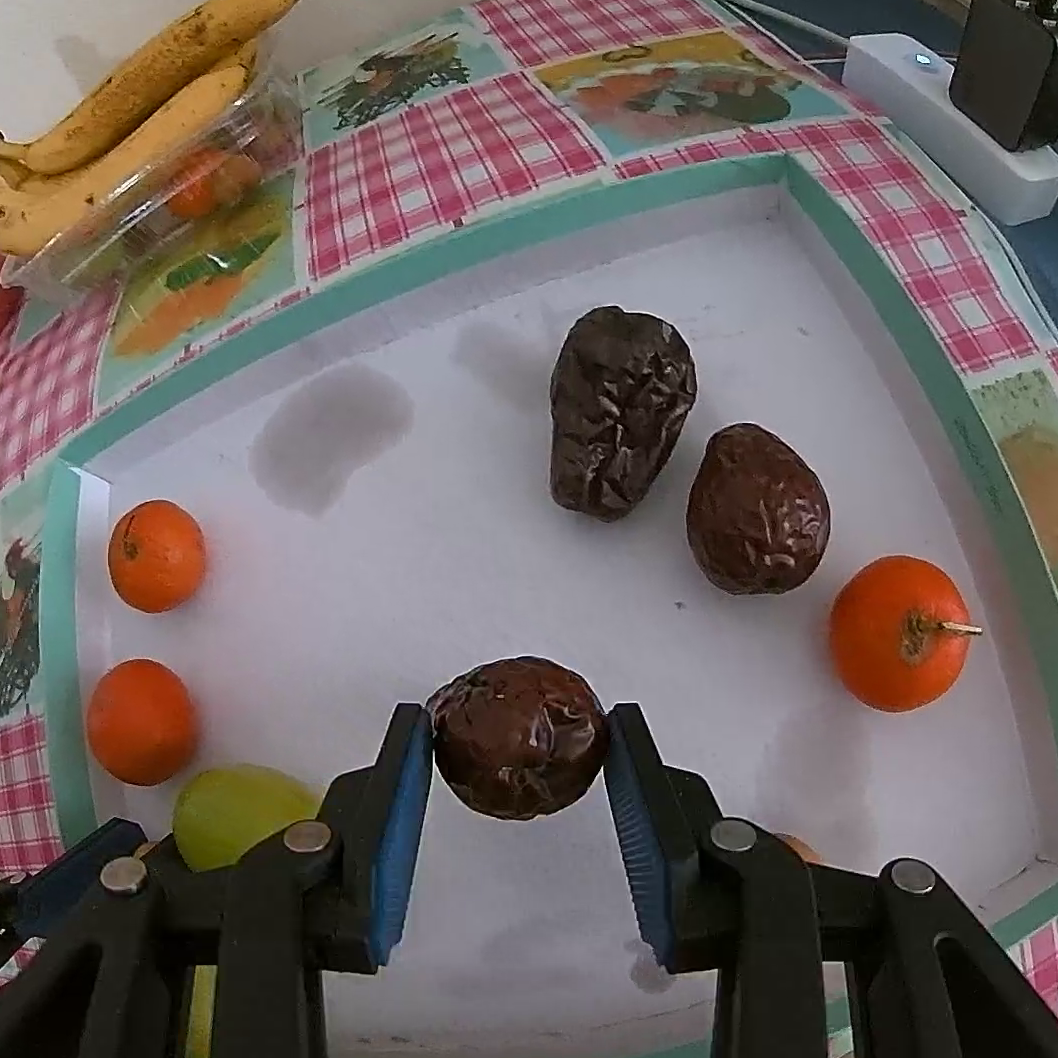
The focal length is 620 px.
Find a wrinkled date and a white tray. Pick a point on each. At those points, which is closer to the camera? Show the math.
Wrinkled date: pixel (520, 740), depth ≈ 10.6 cm
White tray: pixel (781, 311), depth ≈ 16.7 cm
Comparison: 10.6 < 16.7
Closer: wrinkled date
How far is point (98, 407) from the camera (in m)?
0.230
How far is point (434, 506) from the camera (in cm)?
17.6
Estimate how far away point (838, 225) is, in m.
0.145
